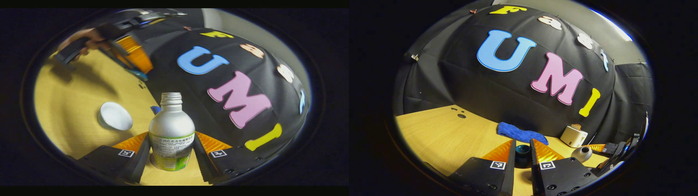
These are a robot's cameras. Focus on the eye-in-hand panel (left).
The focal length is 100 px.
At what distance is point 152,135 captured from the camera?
0.11 metres

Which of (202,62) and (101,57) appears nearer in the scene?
(101,57)

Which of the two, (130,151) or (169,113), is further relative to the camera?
(169,113)

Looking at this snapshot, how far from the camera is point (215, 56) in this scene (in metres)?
0.51

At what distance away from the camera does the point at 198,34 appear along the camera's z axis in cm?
51.6

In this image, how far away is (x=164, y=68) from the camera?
24.95 inches

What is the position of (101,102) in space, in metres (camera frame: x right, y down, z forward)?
(-0.206, 0.012, 0.198)

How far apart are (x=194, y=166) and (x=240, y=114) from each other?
1.379 ft

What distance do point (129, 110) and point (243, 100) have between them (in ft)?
1.94

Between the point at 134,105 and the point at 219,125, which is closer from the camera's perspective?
the point at 134,105

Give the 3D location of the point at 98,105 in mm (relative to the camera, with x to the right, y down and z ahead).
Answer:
(-200, 21, 181)

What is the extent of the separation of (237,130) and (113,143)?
59.5cm

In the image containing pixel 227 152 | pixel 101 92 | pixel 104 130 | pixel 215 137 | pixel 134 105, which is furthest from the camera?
pixel 215 137

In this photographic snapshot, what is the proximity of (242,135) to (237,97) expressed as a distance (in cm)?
27.4

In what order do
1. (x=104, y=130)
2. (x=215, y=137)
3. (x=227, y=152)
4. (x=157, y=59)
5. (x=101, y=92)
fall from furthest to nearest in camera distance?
(x=157, y=59), (x=215, y=137), (x=101, y=92), (x=104, y=130), (x=227, y=152)

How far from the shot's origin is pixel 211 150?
0.267ft

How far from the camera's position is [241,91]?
44.7 centimetres

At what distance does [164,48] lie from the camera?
0.60 metres

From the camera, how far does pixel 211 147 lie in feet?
0.29

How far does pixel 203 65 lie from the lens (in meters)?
0.53

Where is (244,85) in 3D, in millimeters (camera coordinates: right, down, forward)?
(428, -93, 443)

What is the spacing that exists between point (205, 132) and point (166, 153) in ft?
1.53

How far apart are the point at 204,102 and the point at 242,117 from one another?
0.871ft
